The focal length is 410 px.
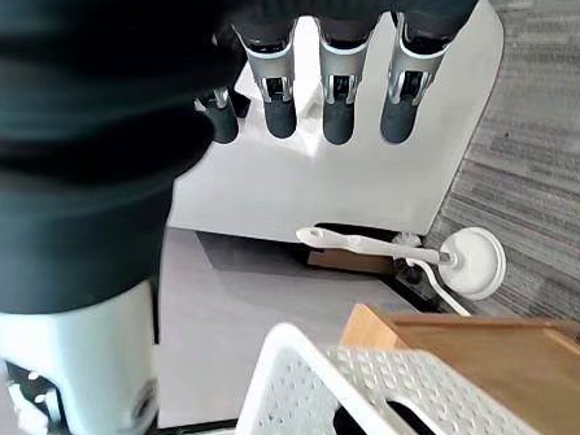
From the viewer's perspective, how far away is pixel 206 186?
1.858ft

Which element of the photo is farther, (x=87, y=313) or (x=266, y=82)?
(x=266, y=82)

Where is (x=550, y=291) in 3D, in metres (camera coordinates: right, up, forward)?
(0.437, -0.124, 0.663)

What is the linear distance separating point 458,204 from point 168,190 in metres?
0.85

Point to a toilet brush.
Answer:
[404, 253]

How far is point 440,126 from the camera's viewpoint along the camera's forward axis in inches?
28.56

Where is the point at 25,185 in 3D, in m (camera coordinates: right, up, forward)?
(-0.033, 0.004, 0.054)

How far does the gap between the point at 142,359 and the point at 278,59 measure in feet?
0.35

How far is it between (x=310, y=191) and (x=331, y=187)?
40 mm

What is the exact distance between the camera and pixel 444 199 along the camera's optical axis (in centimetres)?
84.4

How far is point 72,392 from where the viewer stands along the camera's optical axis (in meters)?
0.07

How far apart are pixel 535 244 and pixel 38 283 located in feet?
2.58

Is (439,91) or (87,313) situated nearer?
(87,313)

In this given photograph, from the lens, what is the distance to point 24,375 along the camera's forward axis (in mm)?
67

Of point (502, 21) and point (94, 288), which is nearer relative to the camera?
point (94, 288)

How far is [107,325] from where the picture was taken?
66 mm

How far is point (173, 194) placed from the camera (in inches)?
3.14

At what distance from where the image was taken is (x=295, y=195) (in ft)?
2.08
